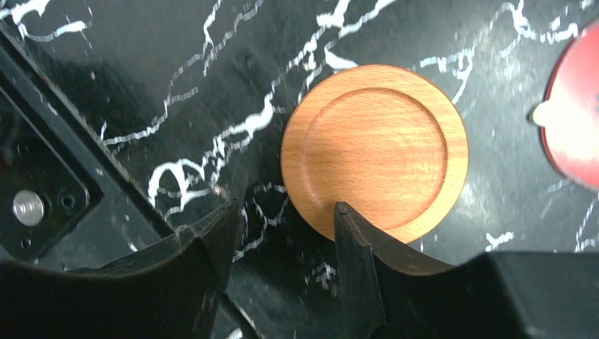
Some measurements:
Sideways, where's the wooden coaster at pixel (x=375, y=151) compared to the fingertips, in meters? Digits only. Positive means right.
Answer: 0.045
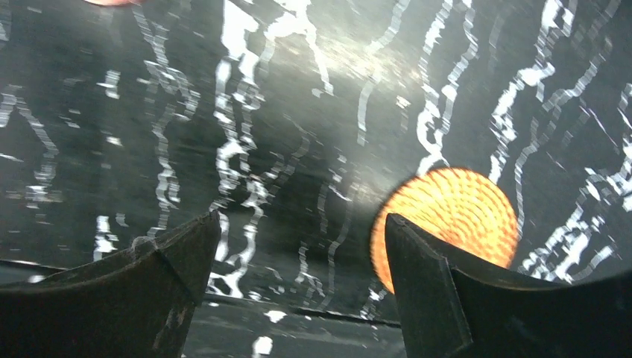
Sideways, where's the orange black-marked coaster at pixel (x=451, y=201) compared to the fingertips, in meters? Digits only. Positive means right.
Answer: 0.103
